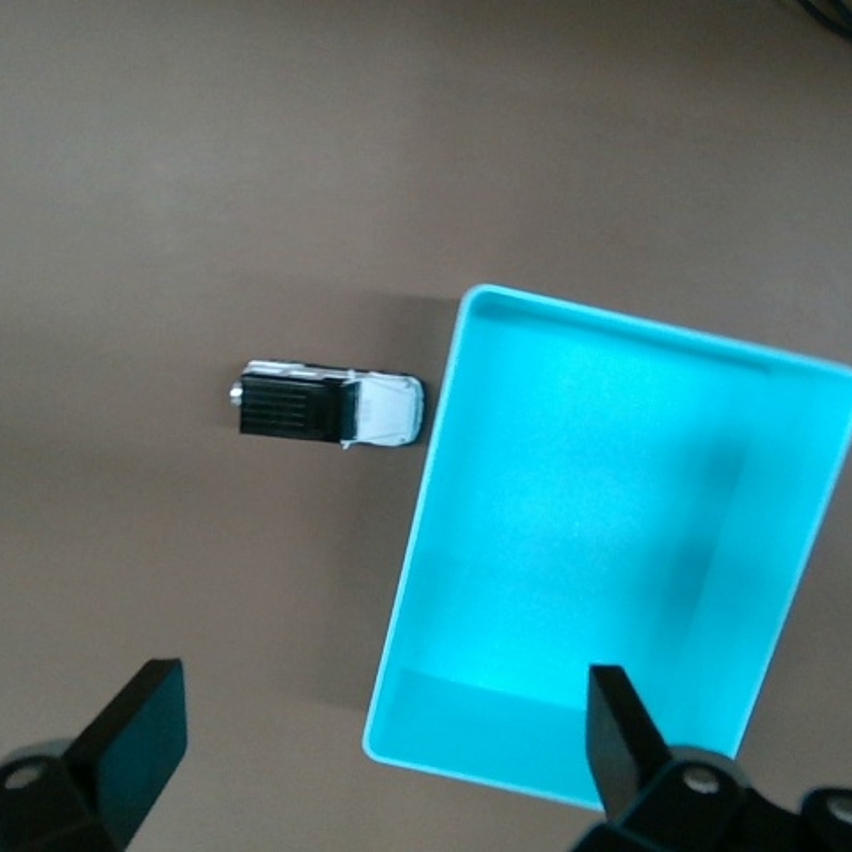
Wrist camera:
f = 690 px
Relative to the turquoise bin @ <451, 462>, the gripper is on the left.
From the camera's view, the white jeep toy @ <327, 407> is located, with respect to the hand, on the left.
